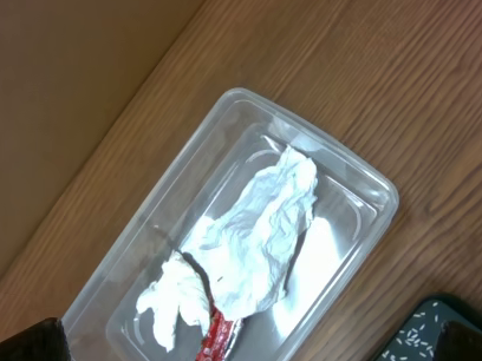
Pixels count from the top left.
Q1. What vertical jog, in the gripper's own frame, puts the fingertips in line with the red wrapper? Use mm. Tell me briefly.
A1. 222 millimeters down in the tool frame.

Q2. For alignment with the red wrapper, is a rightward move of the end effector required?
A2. no

